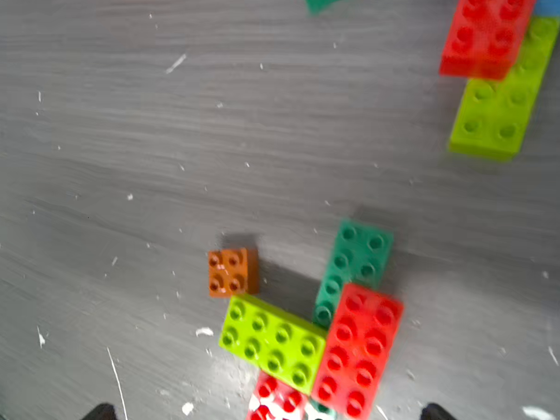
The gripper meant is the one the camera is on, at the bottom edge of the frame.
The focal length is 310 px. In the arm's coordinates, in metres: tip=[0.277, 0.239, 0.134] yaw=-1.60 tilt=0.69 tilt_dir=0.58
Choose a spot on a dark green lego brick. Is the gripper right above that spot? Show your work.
Dark green lego brick: pixel (361, 250)
Where the gripper would land: (338, 354)
Gap right in the image ~ 0.009 m
Gap up in the image ~ 0.052 m
Image right, in the arm's axes = (cos(yaw), sin(yaw)) = (cos(-1.60), sin(-1.60)) = (-0.029, -1.000)
Image up, in the arm's axes = (-sin(yaw), cos(yaw)) = (1.000, -0.029)
Move = gap right * image right + gap up * image up = 0.009 * (-0.029, -1.000) + 0.052 * (1.000, -0.029) = (0.052, -0.011) m
Goal = tip + move = (0.277, 0.239) + (0.052, -0.011) = (0.329, 0.228) m
Distance to move = sqrt(0.052**2 + (-0.011)**2) = 0.053 m
Lined up (within 0.02 m)? 0.053 >= 0.02, so no
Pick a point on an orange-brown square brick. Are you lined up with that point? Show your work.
Orange-brown square brick: pixel (231, 265)
Where the gripper would land: (338, 354)
Gap right in the image ~ -0.077 m
Gap up in the image ~ 0.044 m
Image right, in the arm's axes = (cos(yaw), sin(yaw)) = (cos(-1.60), sin(-1.60)) = (-0.029, -1.000)
Image up, in the arm's axes = (-sin(yaw), cos(yaw)) = (1.000, -0.029)
Move = gap right * image right + gap up * image up = -0.077 * (-0.029, -1.000) + 0.044 * (1.000, -0.029) = (0.046, 0.076) m
Goal = tip + move = (0.277, 0.239) + (0.046, 0.076) = (0.323, 0.315) m
Distance to move = sqrt(0.046**2 + 0.076**2) = 0.089 m
Lined up (within 0.02 m)? 0.089 >= 0.02, so no
